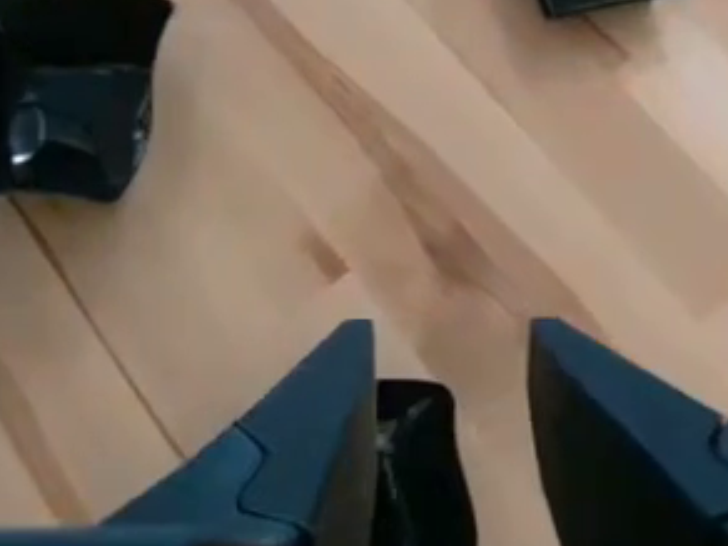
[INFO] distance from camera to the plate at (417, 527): 0.254 m
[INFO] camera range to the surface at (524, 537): 0.274 m
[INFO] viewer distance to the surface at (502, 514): 0.276 m
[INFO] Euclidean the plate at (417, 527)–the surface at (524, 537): 0.043 m
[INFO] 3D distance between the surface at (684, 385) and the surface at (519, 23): 0.158 m
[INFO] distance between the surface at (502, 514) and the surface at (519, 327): 0.065 m
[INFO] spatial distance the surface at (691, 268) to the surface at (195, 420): 0.189 m
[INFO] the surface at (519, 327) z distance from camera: 0.294 m
